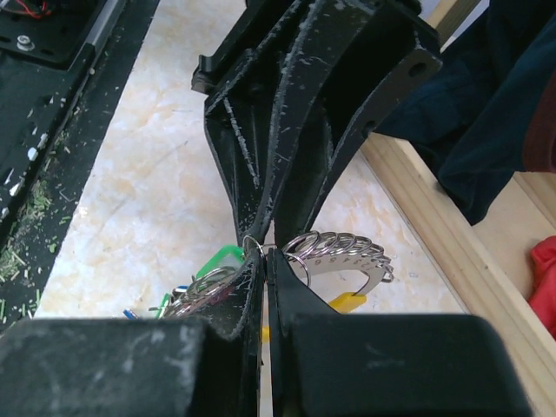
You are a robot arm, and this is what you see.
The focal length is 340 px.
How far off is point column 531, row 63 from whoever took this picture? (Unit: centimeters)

23.2 cm

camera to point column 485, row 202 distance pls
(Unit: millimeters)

346 mm

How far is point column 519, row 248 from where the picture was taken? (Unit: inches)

15.8 in

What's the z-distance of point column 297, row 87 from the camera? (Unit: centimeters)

13.2 cm

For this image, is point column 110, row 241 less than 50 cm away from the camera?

Yes

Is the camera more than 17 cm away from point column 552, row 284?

Yes

